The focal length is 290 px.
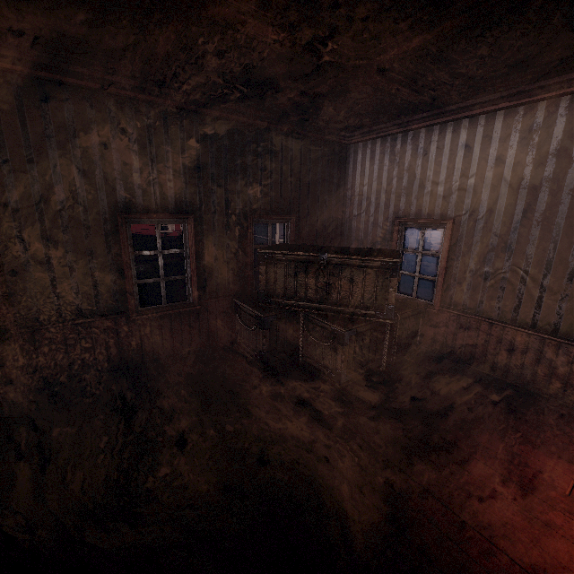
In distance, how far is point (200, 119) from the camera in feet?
14.2

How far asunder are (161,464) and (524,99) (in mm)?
5909

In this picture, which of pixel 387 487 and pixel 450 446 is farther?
pixel 450 446

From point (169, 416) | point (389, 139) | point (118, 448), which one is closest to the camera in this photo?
point (118, 448)

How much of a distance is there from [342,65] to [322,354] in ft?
11.9

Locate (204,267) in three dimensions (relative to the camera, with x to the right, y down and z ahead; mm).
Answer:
(-1393, -327, 4871)

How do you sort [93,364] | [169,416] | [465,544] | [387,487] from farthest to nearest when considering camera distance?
[93,364] → [169,416] → [387,487] → [465,544]

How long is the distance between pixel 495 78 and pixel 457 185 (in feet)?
4.55

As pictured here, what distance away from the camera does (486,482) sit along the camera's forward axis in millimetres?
2625

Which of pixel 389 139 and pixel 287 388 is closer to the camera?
pixel 287 388

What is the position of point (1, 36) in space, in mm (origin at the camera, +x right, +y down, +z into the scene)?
(-2788, -2446, 2801)

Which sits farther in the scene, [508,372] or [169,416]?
[508,372]

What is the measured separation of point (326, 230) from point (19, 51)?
5.09m

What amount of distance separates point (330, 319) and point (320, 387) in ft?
3.10

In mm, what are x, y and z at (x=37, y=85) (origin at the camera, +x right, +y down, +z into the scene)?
(-2842, -2291, 3266)

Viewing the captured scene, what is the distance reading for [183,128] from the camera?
4223mm

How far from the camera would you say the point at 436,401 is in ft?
12.3

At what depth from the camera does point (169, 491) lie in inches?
97.5

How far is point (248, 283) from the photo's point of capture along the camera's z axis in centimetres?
536

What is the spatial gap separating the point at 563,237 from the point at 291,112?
4.24m

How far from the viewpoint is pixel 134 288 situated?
4270mm

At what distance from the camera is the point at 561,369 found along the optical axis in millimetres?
3709

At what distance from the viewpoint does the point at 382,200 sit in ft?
18.3
